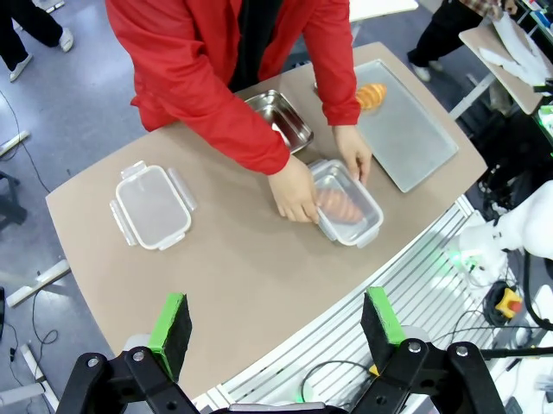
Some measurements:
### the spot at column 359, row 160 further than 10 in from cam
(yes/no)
Yes

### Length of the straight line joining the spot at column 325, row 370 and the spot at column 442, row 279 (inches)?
I'd say 18.5 in.

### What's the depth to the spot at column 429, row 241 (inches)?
35.9 in.

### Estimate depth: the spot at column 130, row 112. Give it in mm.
It's about 1716 mm away.

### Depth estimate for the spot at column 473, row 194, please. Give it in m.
The depth is 1.908 m.

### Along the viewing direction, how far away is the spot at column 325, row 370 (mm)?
About 742 mm from the camera.

